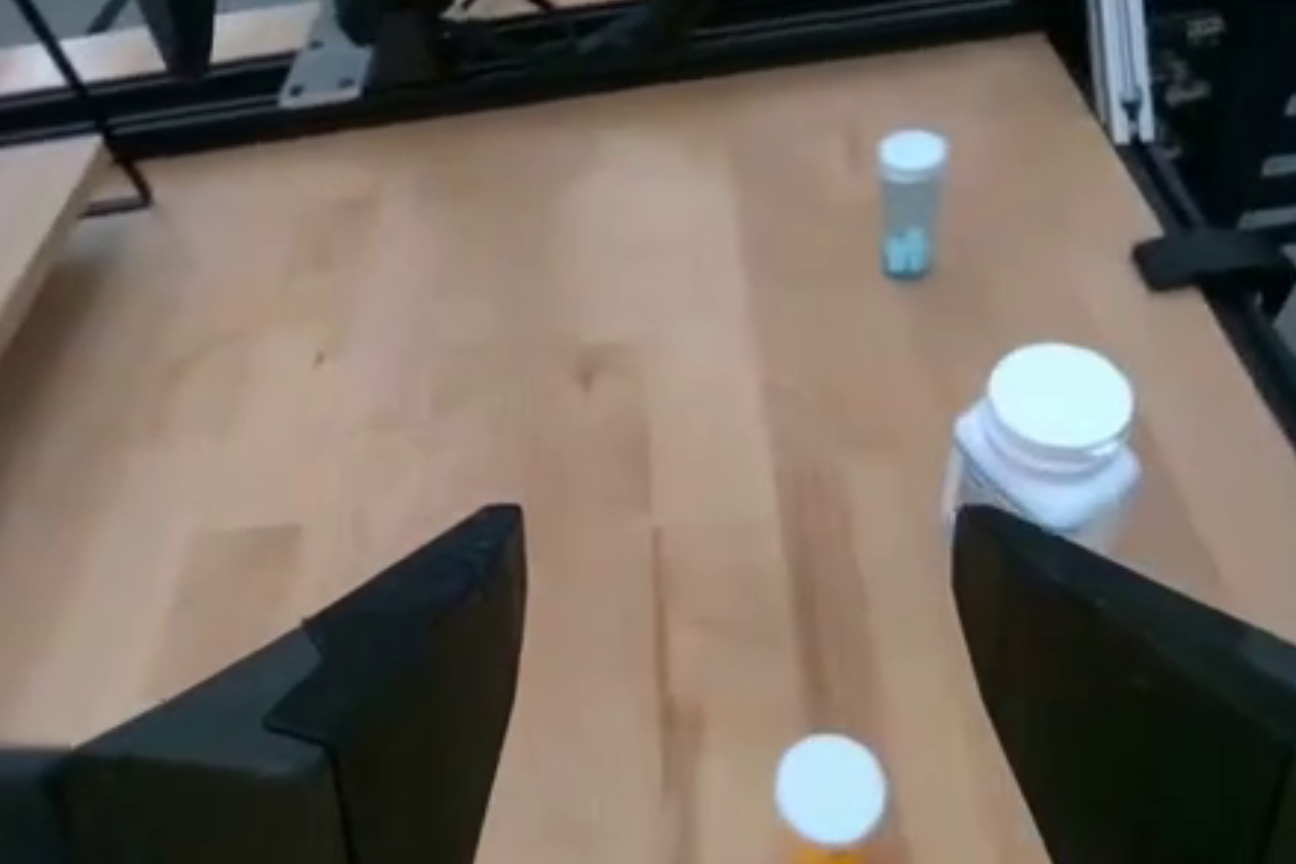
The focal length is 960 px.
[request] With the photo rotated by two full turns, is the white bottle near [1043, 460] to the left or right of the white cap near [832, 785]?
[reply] right
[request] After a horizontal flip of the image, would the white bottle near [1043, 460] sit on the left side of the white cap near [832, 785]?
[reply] yes
